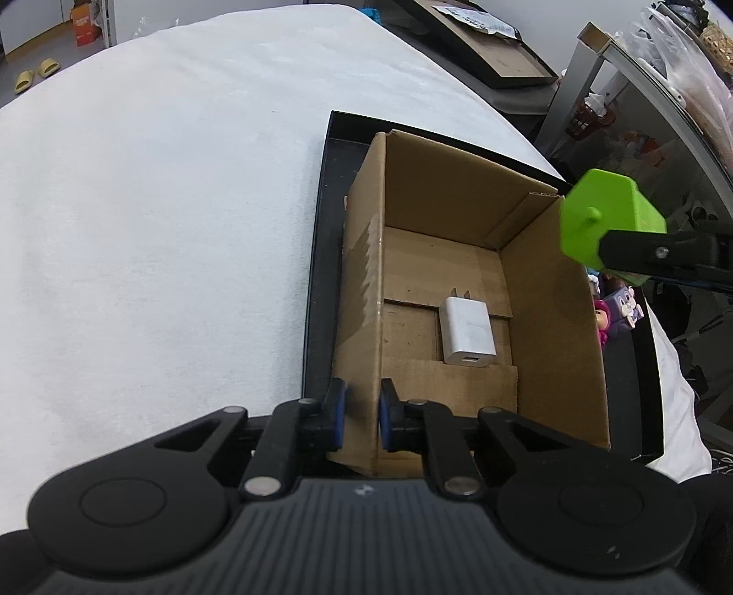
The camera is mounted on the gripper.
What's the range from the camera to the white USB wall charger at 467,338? It's about 9.0 in away.
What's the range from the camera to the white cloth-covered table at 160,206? It's about 9.5 in away.
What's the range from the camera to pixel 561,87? It's about 16.6 in away.
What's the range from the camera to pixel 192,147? It's about 10.7 in away.
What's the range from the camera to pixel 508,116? It's about 21.1 in away.
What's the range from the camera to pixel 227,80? It's about 12.9 in away.
